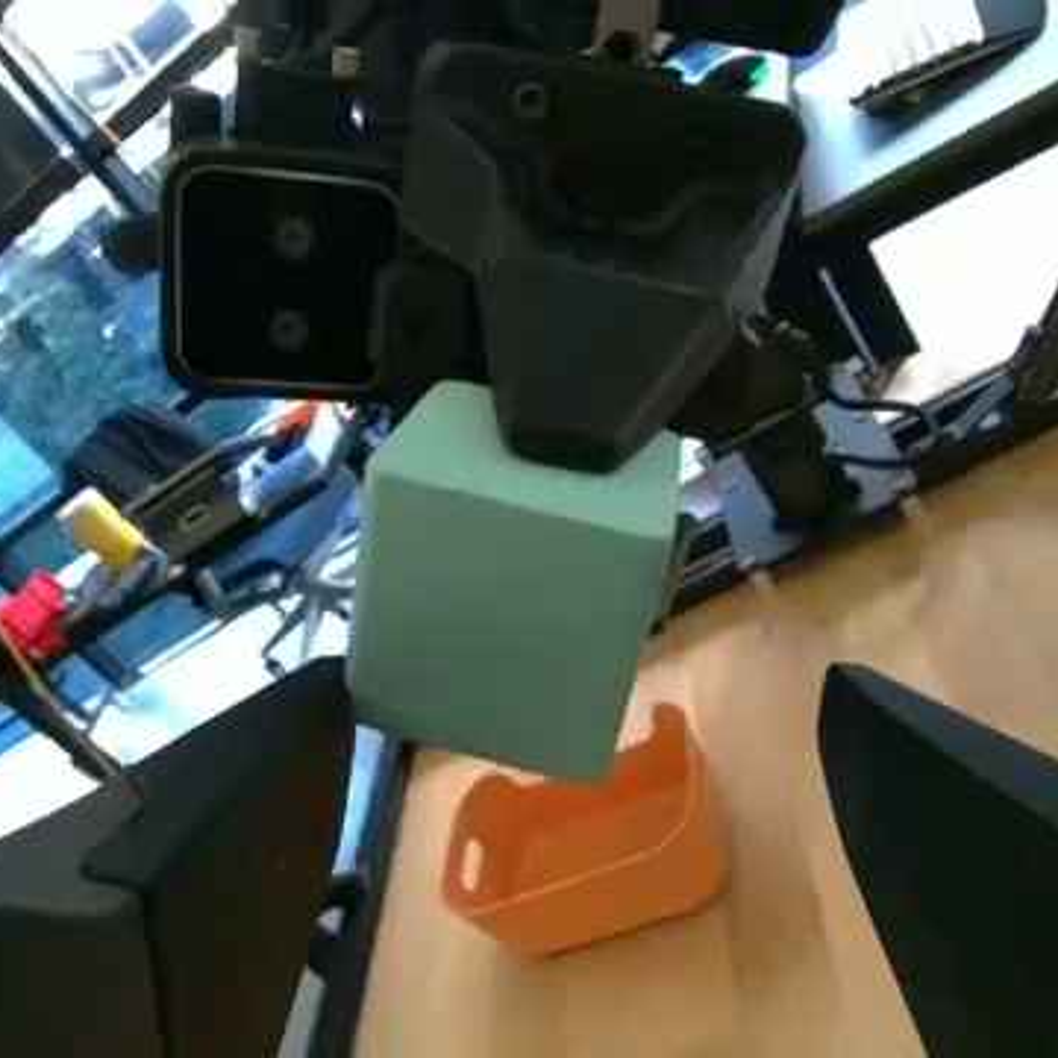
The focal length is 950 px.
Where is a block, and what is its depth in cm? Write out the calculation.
Location: (515, 589)
Edge pixels: (361, 543), (655, 616)
Size in the image = sqrt((655 - 361)**2 + (616 - 543)**2) = 303 px
True size ~ 3.0 cm
Distance = focal length * true size / size in the image = 950 * 3.0 / 303 = 9.4 cm
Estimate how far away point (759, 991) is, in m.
0.431
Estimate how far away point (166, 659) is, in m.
4.172
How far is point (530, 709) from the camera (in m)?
0.099
